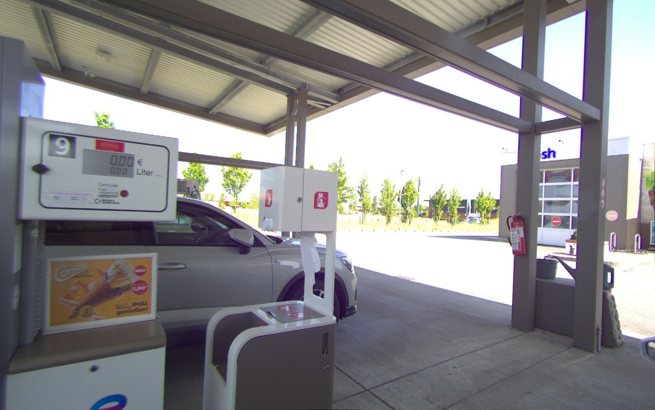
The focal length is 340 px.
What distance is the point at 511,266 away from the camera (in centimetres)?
440

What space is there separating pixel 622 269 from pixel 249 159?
10.1 m

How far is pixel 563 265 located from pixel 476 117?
7.20ft

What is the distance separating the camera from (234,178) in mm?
23317

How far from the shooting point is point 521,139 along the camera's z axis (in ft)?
14.2

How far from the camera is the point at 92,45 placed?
4.23ft

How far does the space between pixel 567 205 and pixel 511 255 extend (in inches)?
701

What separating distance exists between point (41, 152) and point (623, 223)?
17795mm

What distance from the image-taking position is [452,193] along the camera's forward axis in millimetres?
42188

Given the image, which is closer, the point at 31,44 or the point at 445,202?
the point at 31,44

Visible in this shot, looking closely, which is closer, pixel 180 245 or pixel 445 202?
pixel 180 245

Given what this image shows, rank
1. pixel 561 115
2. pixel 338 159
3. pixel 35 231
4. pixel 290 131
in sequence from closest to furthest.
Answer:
1. pixel 35 231
2. pixel 561 115
3. pixel 290 131
4. pixel 338 159

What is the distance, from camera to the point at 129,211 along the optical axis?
1.18m

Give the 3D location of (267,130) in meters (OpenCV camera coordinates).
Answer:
(-2.70, -3.20, 14.56)

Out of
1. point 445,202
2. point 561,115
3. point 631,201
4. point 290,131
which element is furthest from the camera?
point 445,202

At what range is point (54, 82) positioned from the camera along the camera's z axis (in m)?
1.28

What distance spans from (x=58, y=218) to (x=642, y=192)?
1929 centimetres

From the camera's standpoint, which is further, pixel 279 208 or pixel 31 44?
pixel 279 208

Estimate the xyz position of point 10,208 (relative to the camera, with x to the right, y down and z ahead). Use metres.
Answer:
(-1.03, 0.00, 1.08)

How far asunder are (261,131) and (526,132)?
39.9 feet

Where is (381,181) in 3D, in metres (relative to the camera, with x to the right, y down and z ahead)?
(5.17, -2.46, 33.88)

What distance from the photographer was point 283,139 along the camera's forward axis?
1018 cm

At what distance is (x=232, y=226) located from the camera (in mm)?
3059
